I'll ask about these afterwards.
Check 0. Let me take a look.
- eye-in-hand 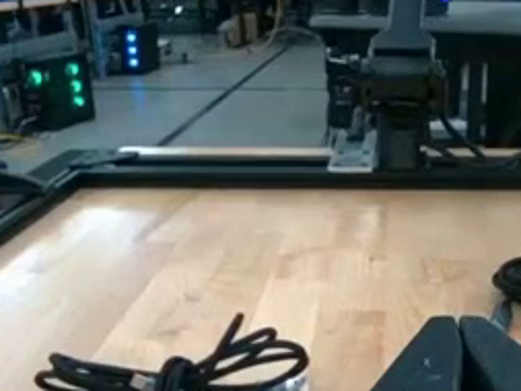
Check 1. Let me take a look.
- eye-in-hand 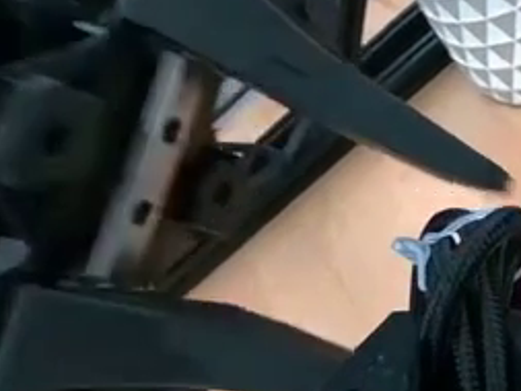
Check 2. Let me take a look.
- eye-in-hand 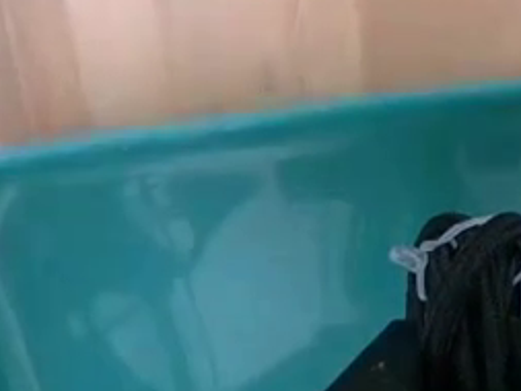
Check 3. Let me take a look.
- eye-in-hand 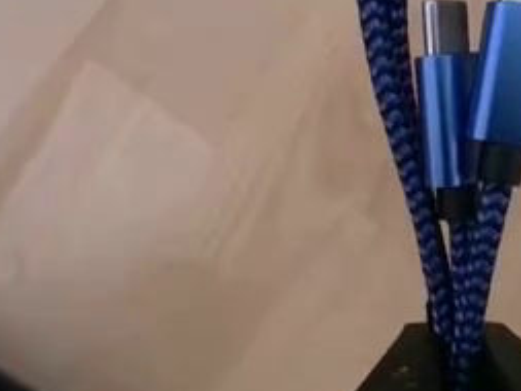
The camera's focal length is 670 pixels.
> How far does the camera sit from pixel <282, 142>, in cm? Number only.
23.5
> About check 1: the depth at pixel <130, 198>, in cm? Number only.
15.0
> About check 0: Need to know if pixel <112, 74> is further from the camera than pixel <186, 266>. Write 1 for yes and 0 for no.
1
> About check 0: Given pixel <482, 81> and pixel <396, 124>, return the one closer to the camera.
pixel <396, 124>
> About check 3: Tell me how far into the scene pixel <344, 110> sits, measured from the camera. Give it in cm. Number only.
22.9
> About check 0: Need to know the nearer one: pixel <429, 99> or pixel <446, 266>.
pixel <446, 266>
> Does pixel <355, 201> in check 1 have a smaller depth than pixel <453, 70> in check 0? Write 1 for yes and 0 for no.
1
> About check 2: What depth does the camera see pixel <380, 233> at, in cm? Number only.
18.5
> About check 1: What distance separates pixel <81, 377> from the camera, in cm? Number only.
14.1
